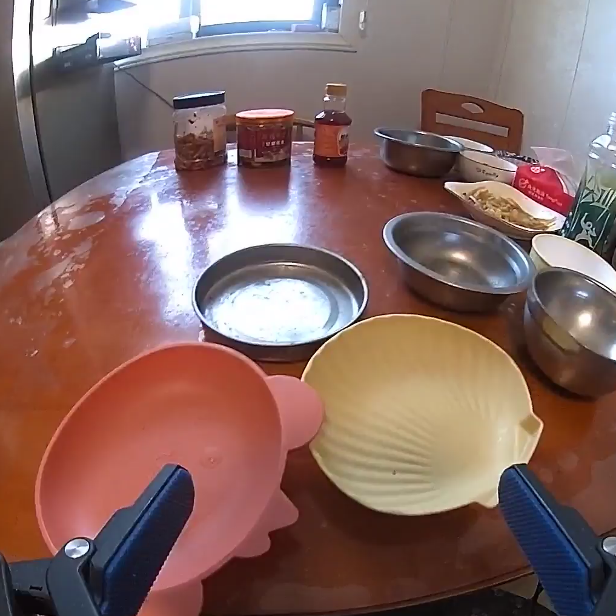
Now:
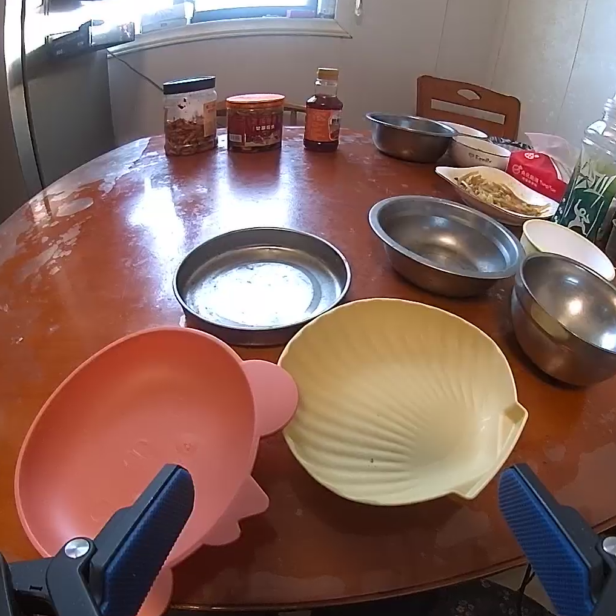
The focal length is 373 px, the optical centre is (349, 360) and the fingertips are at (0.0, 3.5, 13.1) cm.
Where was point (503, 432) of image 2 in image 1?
[519, 443]
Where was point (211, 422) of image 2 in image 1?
[236, 436]
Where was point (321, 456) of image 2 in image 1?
[346, 469]
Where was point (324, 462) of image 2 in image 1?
[349, 475]
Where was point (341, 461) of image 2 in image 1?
[365, 473]
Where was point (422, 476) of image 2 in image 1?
[444, 487]
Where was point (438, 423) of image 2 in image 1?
[457, 435]
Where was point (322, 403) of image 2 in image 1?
[345, 417]
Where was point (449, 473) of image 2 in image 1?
[469, 483]
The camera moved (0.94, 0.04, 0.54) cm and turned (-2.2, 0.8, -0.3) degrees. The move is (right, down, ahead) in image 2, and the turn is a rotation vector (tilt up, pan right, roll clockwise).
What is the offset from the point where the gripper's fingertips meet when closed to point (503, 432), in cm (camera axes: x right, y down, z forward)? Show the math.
Same point in image 1: (519, 443)
Lens distortion: too large to triangulate
Depth ≈ 20.4 cm
Right of the camera ≈ 9.1 cm
Down from the camera ≈ 4.3 cm
From the fingertips = (right, down, depth) − fingertips = (9.1, 4.3, 20.4) − (0.0, 3.5, 13.1) = (9.1, 0.8, 7.3) cm
Between the fingers? no
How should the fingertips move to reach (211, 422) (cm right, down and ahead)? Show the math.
Same point in image 1: (236, 436)
Lens distortion: too large to triangulate
Depth ≈ 19.7 cm
Right of the camera ≈ -7.7 cm
Down from the camera ≈ 3.5 cm
From the fingertips = (right, down, depth) − fingertips = (-7.7, 3.5, 19.7) − (0.0, 3.5, 13.1) = (-7.7, 0.0, 6.6) cm
Between the fingers? no
